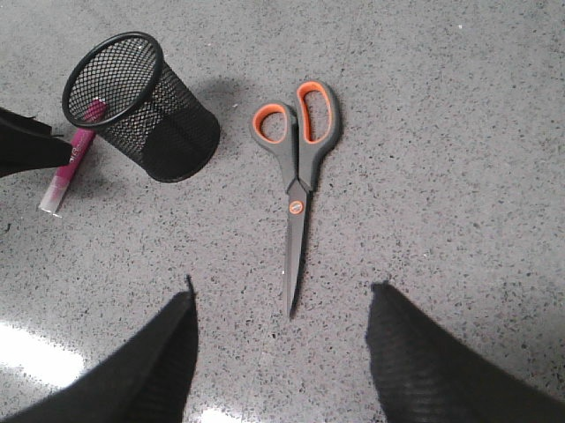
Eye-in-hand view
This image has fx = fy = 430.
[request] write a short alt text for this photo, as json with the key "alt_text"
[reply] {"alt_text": "scissors, a black mesh cup and a pink marker on a speckled grey surface"}
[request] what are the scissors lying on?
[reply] they're lying on a speckled grey surface.
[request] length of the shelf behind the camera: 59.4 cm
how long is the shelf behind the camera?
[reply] 59.4 cm
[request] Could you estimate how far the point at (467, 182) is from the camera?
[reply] 295 millimeters
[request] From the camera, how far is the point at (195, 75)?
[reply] 446 millimeters
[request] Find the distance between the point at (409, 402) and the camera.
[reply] 86 millimeters
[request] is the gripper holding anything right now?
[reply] no, it doesn't look like it's holding anything.
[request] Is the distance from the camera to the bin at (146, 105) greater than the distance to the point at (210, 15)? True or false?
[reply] False
